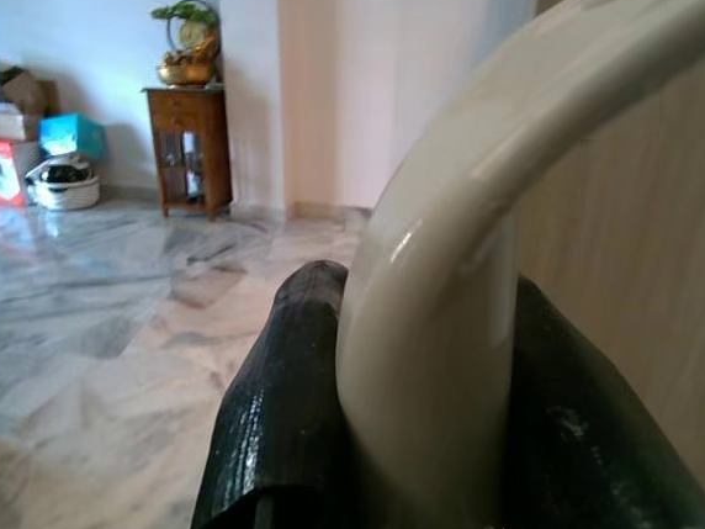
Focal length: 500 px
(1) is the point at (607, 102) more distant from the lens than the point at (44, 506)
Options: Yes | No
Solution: No
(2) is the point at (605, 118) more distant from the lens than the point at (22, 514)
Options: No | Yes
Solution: No
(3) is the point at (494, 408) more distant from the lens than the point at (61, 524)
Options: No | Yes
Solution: No
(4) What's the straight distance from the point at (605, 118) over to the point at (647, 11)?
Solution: 0.015 meters
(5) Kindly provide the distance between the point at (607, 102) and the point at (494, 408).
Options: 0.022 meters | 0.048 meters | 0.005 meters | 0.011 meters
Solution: 0.048 meters
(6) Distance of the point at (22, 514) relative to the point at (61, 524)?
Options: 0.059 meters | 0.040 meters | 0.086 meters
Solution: 0.086 meters
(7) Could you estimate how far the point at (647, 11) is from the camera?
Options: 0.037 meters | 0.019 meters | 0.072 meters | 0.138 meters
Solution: 0.072 meters
